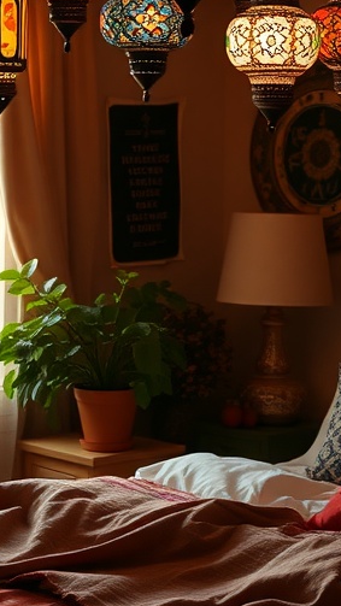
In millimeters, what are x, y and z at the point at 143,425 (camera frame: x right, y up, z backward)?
(-112, -515, -5633)

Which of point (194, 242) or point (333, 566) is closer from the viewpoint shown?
point (333, 566)

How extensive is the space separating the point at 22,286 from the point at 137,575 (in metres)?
1.88

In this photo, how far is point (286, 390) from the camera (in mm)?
5373

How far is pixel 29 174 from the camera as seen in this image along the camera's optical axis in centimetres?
495

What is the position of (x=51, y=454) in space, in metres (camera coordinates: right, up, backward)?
(-0.44, -0.56, -4.95)

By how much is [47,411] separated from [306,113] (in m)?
1.66

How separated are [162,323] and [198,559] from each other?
2218 millimetres

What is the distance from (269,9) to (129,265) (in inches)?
99.9

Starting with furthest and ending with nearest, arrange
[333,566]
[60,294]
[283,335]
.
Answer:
[283,335] → [60,294] → [333,566]

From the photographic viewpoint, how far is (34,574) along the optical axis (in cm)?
314

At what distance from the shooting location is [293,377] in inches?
219

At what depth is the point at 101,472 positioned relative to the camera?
190 inches

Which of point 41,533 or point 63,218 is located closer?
point 41,533

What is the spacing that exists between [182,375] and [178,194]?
84 centimetres

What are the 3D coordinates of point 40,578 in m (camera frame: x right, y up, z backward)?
(-0.30, -0.64, -3.13)

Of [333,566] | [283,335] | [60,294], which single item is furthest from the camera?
[283,335]

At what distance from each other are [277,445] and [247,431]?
129 millimetres

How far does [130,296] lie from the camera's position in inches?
198

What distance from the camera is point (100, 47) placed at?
5365 mm

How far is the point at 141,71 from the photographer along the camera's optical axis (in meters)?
3.35

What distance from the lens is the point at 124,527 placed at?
333 centimetres
